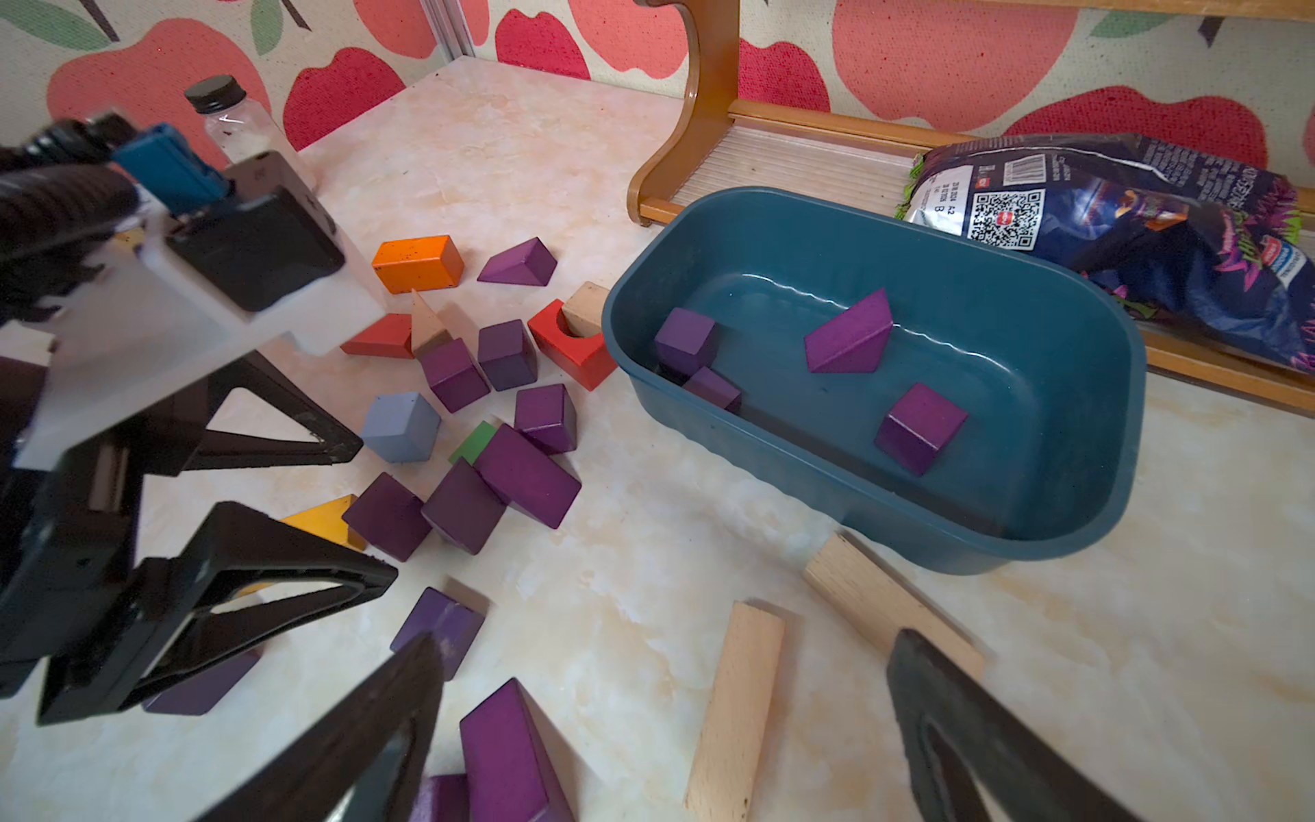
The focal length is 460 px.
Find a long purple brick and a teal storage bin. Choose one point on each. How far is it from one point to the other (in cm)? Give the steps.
Long purple brick: at (509, 747), depth ≈ 19.6 cm
Teal storage bin: at (1067, 499), depth ≈ 20.2 cm
Offset in the image plane ≈ 26.2 cm
Depth offset = 20.2 − 19.6 = 0.6 cm
Total distance = √(offset in the image plane² + depth offset²) = √(26.2² + 0.6²) = 26.2 cm
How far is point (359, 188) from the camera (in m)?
0.50
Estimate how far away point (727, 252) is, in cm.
33.5
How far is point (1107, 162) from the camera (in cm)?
26.9
